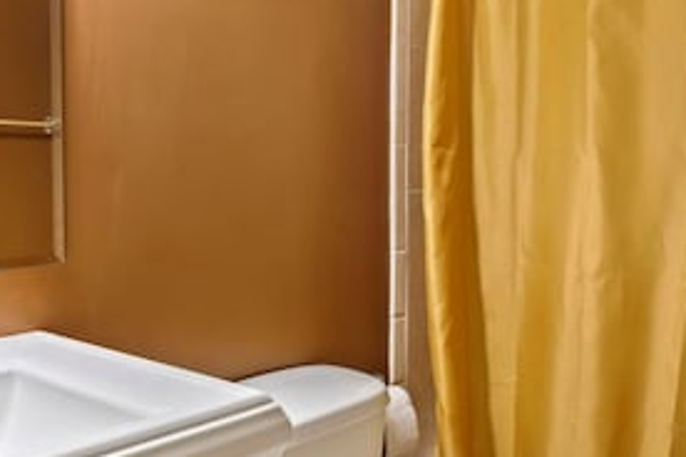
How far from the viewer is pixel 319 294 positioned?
1614 mm

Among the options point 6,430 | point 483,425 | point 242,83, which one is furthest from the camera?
point 483,425

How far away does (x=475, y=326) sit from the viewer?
1698 millimetres

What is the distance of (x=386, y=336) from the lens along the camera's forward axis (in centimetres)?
179

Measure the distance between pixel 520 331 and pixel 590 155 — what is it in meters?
0.36

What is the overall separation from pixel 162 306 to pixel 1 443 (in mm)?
386

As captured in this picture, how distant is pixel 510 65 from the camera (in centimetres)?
157

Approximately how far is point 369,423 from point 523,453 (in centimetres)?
39

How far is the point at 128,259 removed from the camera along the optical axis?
126cm

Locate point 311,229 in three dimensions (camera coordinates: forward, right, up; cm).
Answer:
(159, -6, 0)

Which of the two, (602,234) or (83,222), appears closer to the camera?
(83,222)

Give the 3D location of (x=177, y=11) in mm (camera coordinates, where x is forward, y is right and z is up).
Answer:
(1287, -268, 353)

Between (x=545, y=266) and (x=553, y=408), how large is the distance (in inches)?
10.3

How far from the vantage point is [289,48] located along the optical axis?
150cm

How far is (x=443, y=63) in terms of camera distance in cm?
161

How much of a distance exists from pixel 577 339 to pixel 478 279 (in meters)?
0.23

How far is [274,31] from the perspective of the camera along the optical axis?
1461mm

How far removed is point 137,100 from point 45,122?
0.16 meters

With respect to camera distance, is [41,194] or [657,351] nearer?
[41,194]

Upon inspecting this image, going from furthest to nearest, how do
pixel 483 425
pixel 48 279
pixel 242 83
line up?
pixel 483 425, pixel 242 83, pixel 48 279

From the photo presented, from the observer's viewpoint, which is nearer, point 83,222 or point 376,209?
point 83,222

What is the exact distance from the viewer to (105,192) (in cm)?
122

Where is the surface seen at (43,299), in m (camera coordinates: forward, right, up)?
(1.16, -0.43, -0.10)
